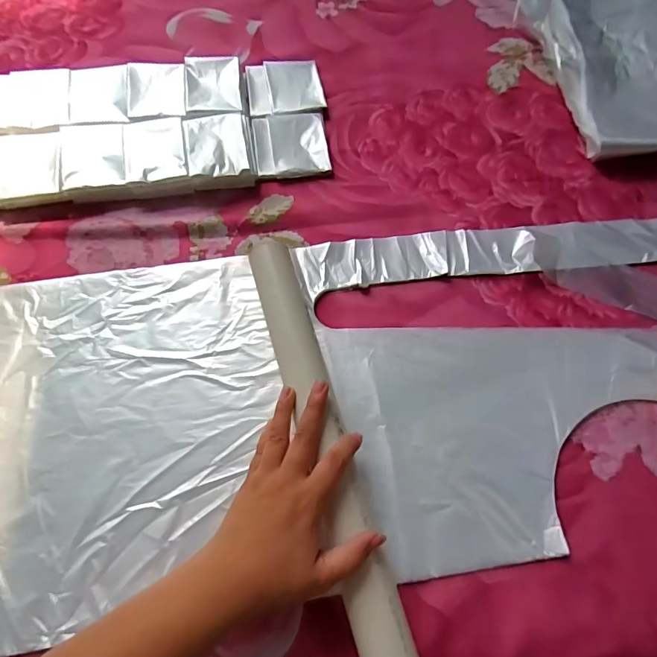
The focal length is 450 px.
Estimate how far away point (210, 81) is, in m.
0.508
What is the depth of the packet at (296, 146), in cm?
50.0
